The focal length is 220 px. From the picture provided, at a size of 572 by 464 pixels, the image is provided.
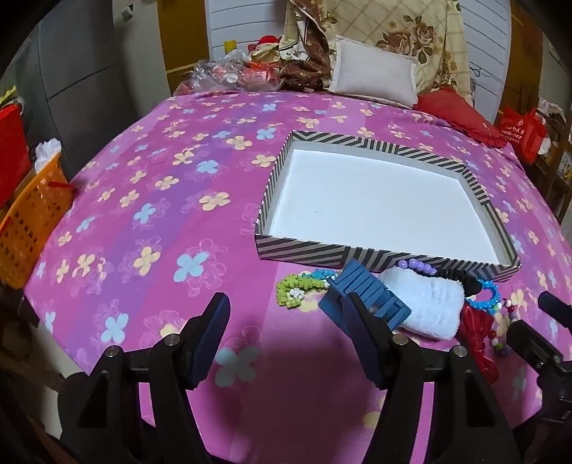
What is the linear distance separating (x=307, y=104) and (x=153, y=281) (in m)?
0.592

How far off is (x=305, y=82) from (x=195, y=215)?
0.818 m

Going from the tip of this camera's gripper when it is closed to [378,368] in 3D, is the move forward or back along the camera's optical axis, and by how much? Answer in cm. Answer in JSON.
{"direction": "back", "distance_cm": 6.8}

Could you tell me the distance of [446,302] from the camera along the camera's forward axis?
5.31 inches

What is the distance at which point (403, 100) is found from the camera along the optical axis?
69.7cm

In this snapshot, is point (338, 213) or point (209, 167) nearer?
point (338, 213)

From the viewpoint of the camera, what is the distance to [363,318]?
8.8 cm

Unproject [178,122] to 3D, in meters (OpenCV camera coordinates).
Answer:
(-0.299, -0.327, 0.497)

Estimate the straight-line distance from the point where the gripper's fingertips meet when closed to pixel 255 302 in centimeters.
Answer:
6.6

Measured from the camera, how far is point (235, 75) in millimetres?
741

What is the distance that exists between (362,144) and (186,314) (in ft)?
1.120

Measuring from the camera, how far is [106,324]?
16.2 centimetres

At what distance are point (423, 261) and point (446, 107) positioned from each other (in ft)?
2.697

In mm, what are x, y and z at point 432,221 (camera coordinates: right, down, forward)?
(192, -24, 243)

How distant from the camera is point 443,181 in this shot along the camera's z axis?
1.003 ft

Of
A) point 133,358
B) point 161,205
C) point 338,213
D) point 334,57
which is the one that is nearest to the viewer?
point 133,358

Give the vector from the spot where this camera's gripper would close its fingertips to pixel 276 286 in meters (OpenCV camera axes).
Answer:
(-0.008, 0.007, 0.064)

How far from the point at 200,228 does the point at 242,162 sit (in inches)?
5.71

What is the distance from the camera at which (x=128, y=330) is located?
0.162 m

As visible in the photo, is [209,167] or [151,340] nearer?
[151,340]

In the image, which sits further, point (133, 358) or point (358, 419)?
point (358, 419)

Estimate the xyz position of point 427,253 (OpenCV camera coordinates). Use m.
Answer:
(0.160, 0.015, 0.212)

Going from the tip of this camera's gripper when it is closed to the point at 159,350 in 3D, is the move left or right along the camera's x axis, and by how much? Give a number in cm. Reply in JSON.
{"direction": "left", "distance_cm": 4.7}

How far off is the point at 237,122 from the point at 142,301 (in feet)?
1.421

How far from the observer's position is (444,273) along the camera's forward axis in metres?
0.156

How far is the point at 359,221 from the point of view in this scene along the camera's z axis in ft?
0.799

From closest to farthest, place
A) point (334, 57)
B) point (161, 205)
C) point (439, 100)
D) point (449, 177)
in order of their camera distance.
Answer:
point (161, 205) < point (449, 177) < point (439, 100) < point (334, 57)
